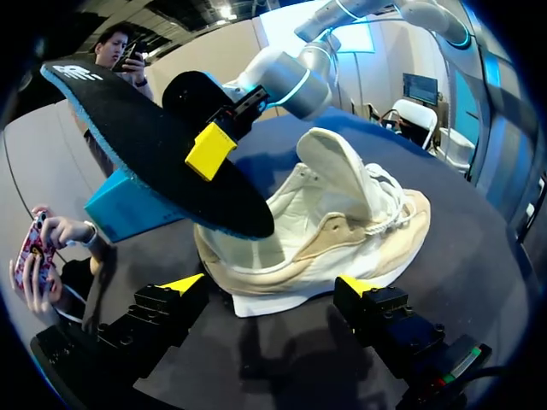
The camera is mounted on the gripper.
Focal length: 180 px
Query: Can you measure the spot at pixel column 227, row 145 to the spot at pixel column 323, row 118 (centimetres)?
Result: The distance is about 72.7 cm.
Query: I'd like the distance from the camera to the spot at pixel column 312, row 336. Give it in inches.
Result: 6.0 in or so.
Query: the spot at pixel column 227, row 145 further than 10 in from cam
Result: nope
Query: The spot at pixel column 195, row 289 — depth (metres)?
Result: Estimated at 0.086 m.
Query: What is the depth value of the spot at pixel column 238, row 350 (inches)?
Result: The spot at pixel column 238, row 350 sits about 6.0 in away.
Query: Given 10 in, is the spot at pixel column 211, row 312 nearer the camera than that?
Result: yep
